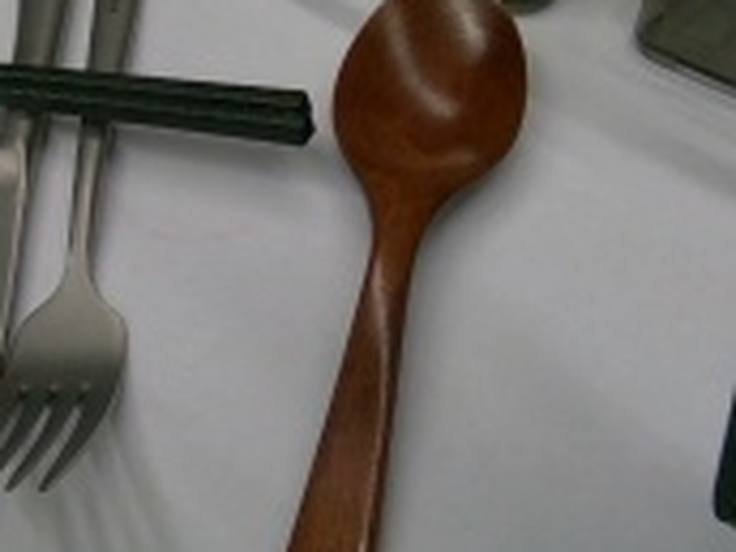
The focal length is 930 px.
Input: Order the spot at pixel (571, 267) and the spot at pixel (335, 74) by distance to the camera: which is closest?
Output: spot at pixel (571, 267)
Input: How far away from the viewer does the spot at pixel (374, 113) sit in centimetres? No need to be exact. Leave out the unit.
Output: 20
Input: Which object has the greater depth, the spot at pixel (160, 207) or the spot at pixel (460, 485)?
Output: spot at pixel (160, 207)
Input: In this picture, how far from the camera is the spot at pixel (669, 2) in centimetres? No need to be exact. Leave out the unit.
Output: 23
